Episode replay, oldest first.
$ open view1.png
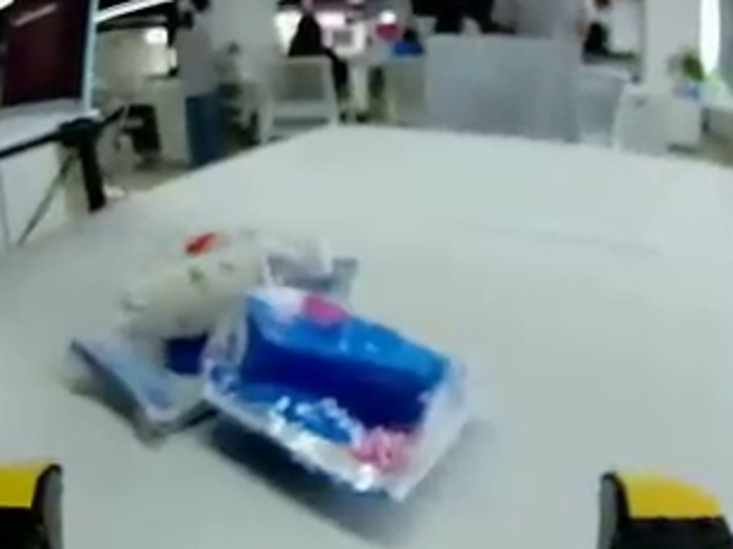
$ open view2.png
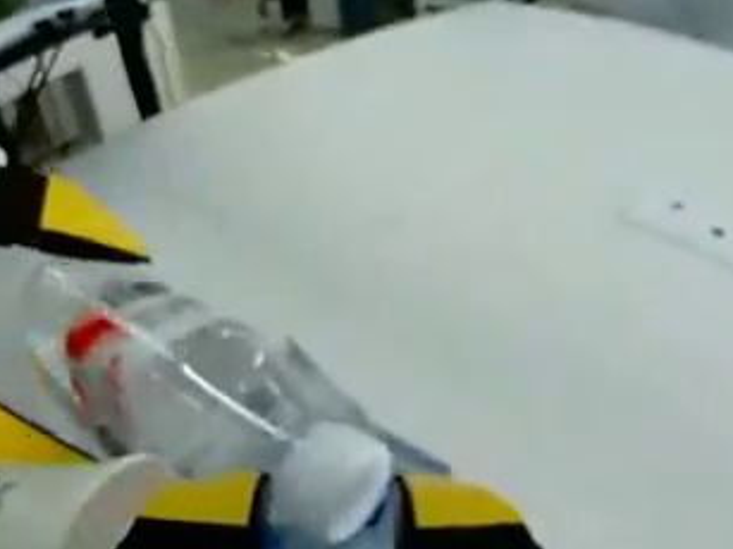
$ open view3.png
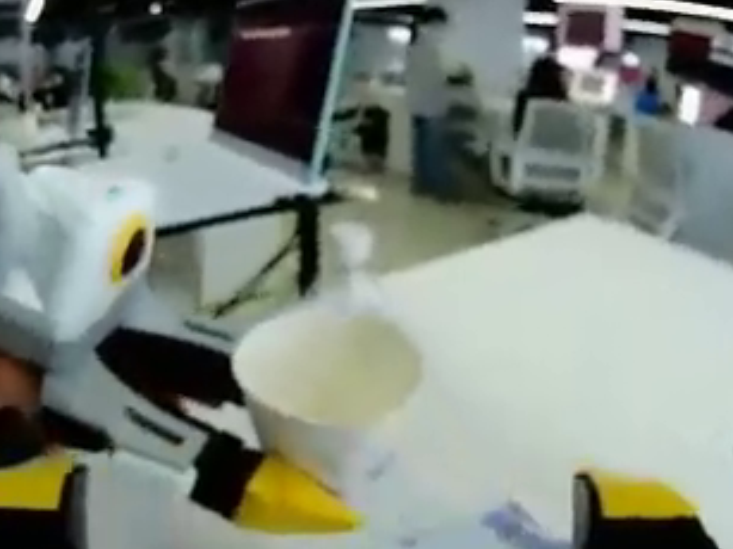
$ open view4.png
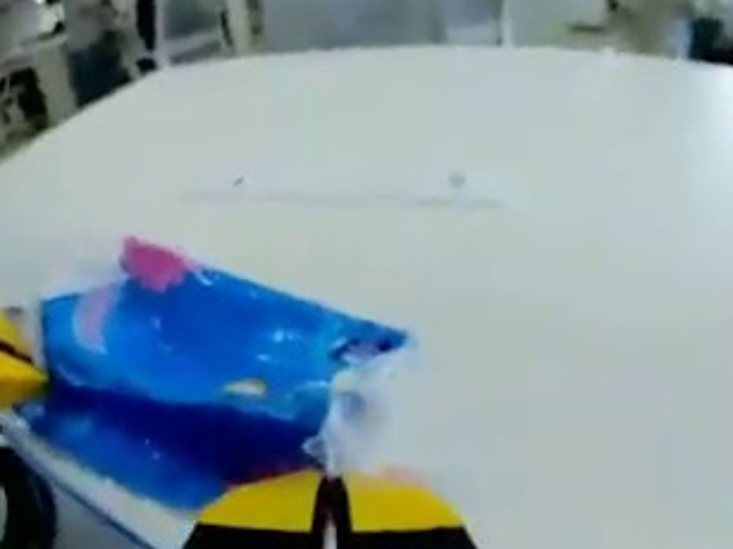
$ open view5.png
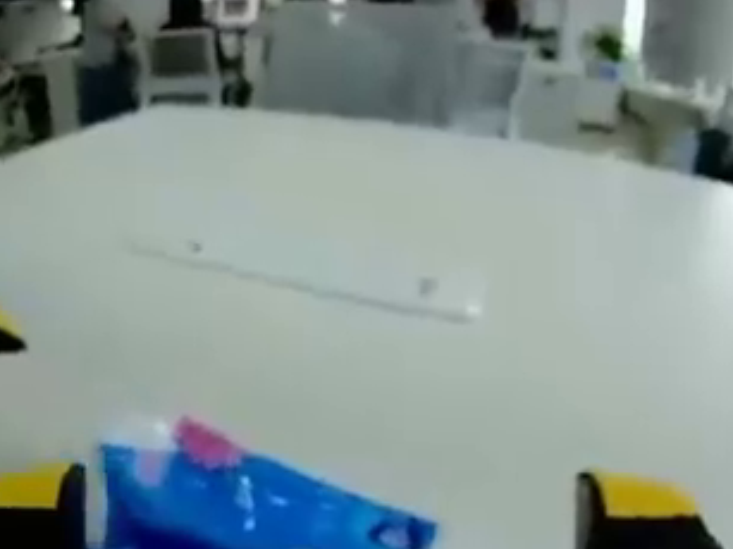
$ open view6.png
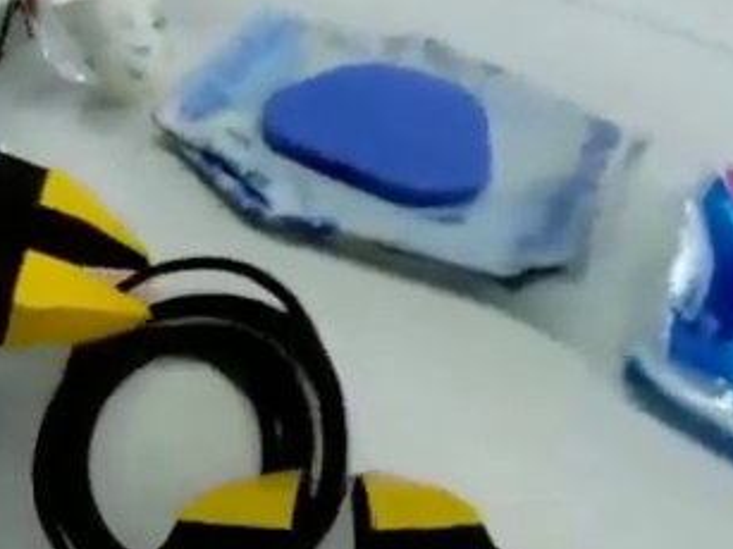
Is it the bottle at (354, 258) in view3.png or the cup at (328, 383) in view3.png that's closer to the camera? The cup.
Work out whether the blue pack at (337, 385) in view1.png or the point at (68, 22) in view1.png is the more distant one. The point at (68, 22) in view1.png.
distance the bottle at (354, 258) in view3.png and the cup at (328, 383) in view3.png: Around 15.4 centimeters.
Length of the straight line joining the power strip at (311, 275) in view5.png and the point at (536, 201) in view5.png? Around 31.5 centimeters.
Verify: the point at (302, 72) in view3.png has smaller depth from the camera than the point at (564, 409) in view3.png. No.
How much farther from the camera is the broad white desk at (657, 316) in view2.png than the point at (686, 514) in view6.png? 10.0 centimeters.
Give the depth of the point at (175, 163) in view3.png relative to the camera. Around 68.6 centimeters.
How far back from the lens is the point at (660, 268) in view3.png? Around 78.7 centimeters.
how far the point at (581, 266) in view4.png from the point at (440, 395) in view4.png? Around 13.9 centimeters.
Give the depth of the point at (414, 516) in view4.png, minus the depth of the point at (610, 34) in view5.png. -267.7 centimeters.
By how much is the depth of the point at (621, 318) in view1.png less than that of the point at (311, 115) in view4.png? 21.0 centimeters.
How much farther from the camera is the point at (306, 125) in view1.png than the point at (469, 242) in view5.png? 258.8 centimeters.
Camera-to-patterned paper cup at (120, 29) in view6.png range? Around 23.6 centimeters.
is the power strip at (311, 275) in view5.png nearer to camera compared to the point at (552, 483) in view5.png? No.
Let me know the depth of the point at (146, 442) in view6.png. Around 14.4 centimeters.
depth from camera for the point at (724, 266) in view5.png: Around 45.0 centimeters.
